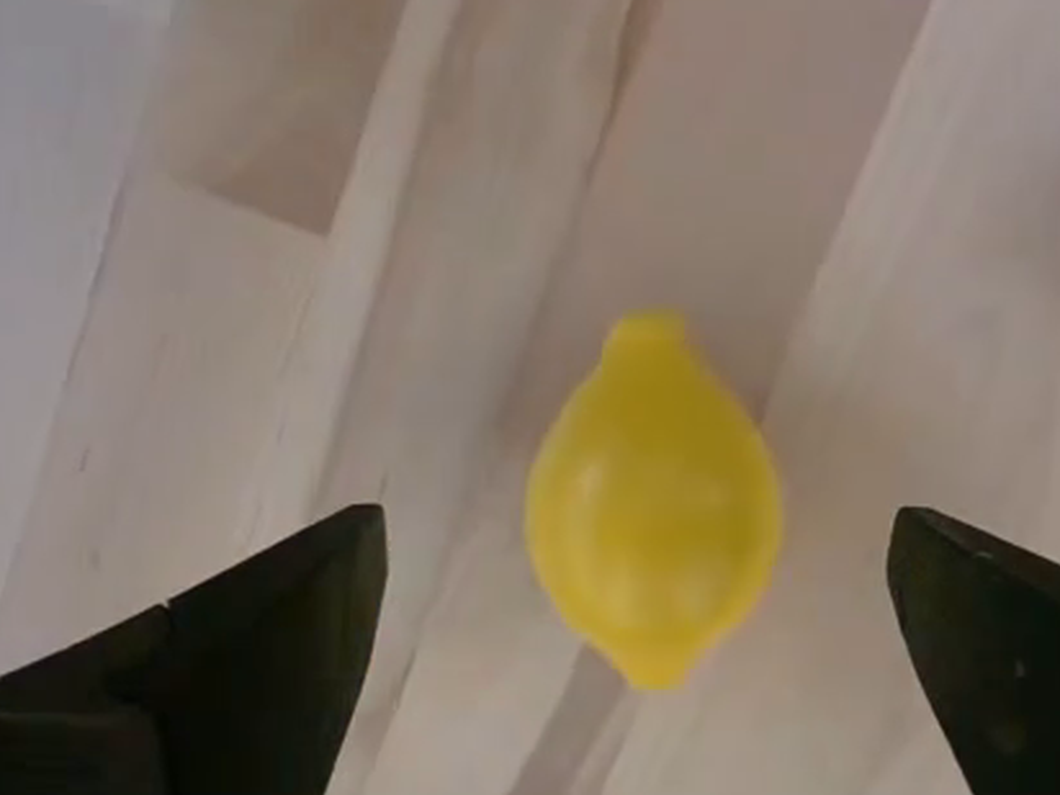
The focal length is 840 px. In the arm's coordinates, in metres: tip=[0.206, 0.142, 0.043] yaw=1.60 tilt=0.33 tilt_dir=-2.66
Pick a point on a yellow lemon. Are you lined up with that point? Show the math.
Yellow lemon: pixel (654, 515)
Where the gripper would land: (651, 523)
Offset right in the image ~ 0.000 m
Offset up in the image ~ 0.001 m
Image right, in the arm's axes = (cos(yaw), sin(yaw)) = (cos(1.60), sin(1.60)) = (-0.029, 1.000)
Image up, in the arm's axes = (-sin(yaw), cos(yaw)) = (-1.000, -0.029)
Move = offset right * image right + offset up * image up = 0.000 * (-0.029, 1.000) + 0.001 * (-1.000, -0.029) = (-0.001, 0.000) m
New position = tip + move = (0.206, 0.142) + (-0.001, 0.000) = (0.205, 0.142) m
Length of the move = sqrt((-0.001)**2 + 0.000**2) = 0.001 m
Lined up (within 0.02 m)? 0.001 < 0.02, so yes
